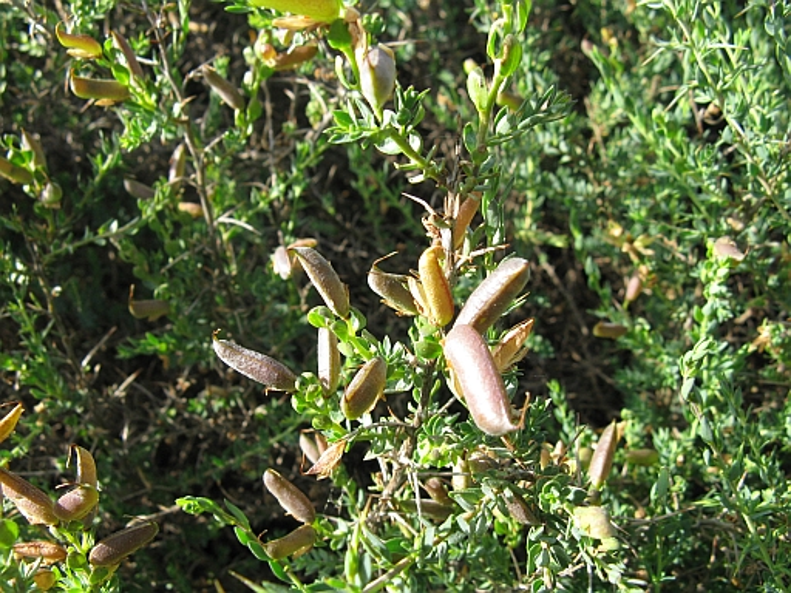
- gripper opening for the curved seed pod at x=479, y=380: 0.7cm
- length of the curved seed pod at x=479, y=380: 2.1cm
